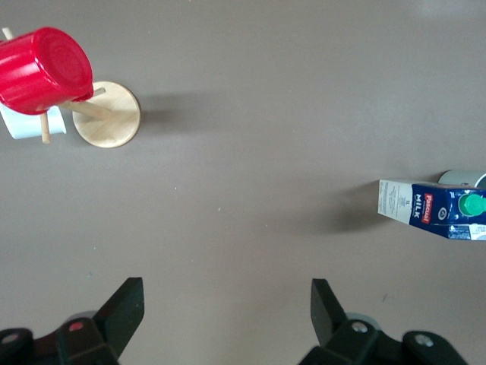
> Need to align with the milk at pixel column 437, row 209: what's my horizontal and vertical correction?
30.0 cm right, 0.2 cm up
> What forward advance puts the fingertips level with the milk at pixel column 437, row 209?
About 27.9 cm
